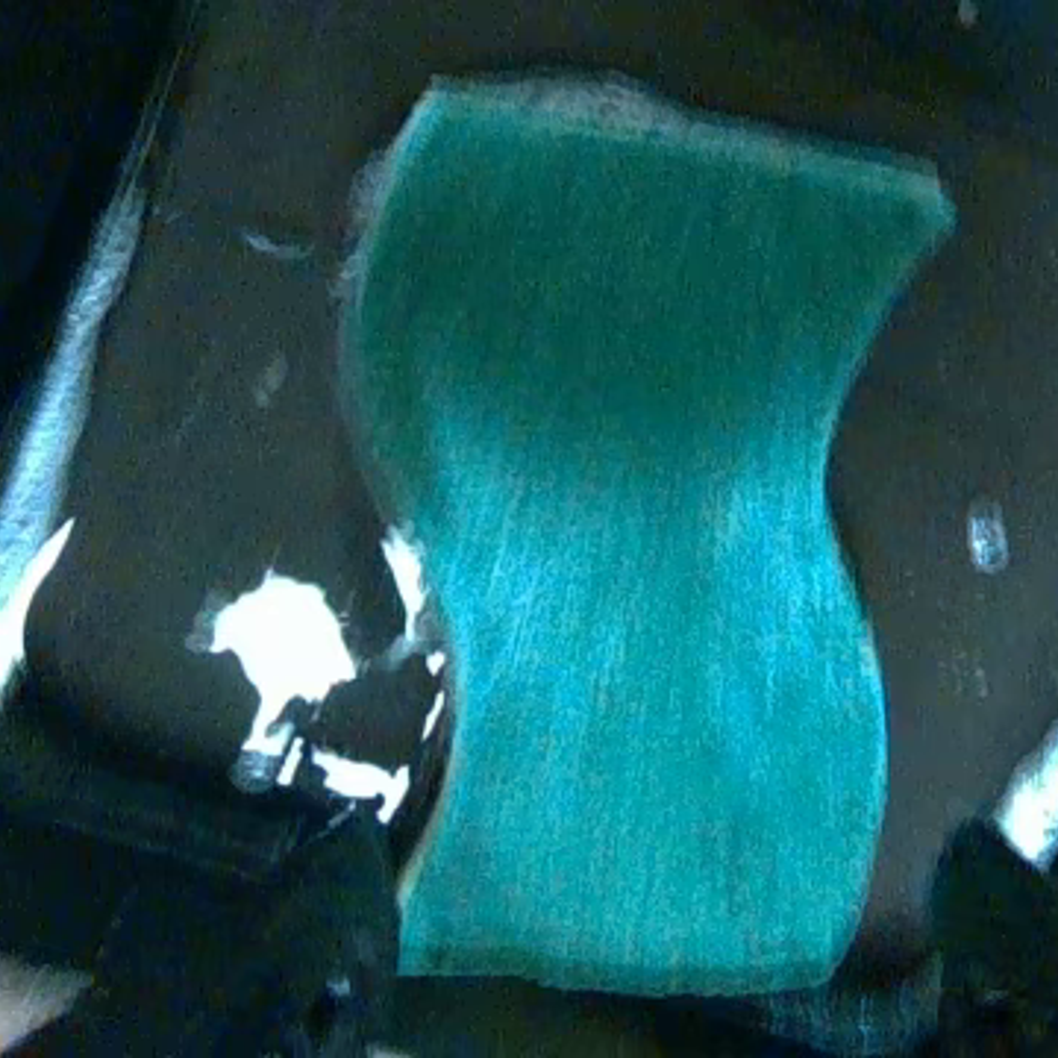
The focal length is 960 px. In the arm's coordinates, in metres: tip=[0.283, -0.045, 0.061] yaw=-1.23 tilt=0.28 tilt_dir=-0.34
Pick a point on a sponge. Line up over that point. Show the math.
Sponge: at (677, 824)
Going straight down, the gripper lands at: (601, 690)
Offset right in the image ~ 0.011 m
Offset up in the image ~ -0.021 m
Image right, in the arm's axes = (cos(yaw), sin(yaw)) = (cos(-1.23), sin(-1.23)) = (0.334, -0.942)
Image up, in the arm's axes = (-sin(yaw), cos(yaw)) = (0.942, 0.334)
Move = offset right * image right + offset up * image up = 0.011 * (0.334, -0.942) + (-0.021) * (0.942, 0.334) = (-0.016, -0.017) m
Target = tip + move = (0.283, -0.045) + (-0.016, -0.017) = (0.267, -0.062) m
Length of the move = sqrt((-0.016)**2 + (-0.017)**2) = 0.023 m
Lined up to begin with (within 0.02 m)? 0.023 >= 0.02, so no
